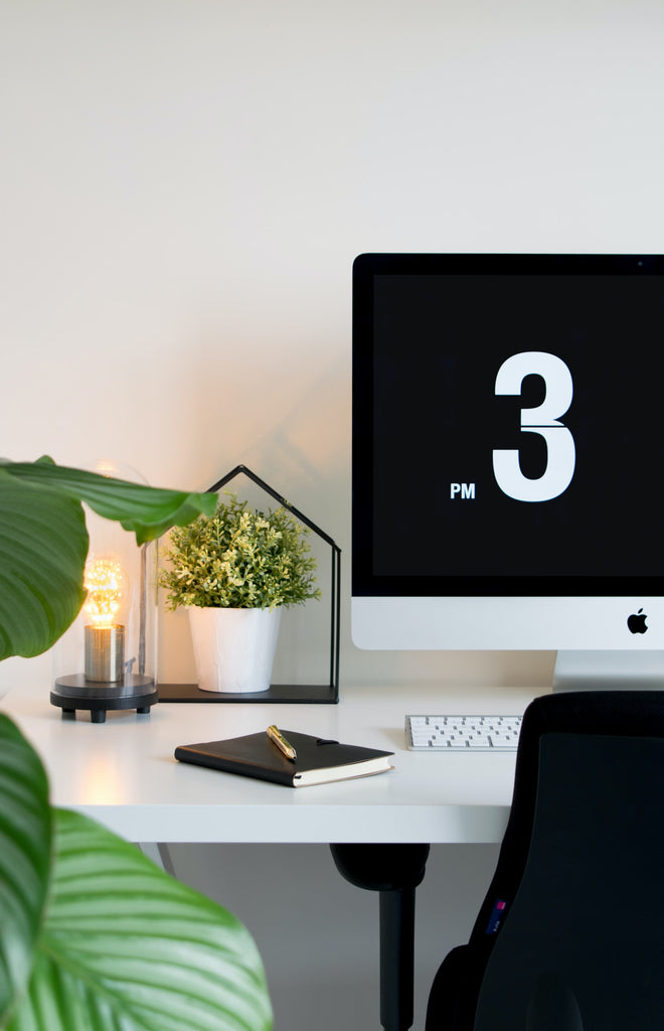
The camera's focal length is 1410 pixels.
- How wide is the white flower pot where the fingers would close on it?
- 0.3 feet
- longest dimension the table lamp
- 1.0 feet
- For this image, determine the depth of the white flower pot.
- 5.5 feet
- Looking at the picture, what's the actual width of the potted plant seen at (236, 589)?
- 0.6 feet
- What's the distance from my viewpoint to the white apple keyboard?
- 4.9 feet
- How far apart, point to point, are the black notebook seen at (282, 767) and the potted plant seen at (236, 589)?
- 1.2 feet
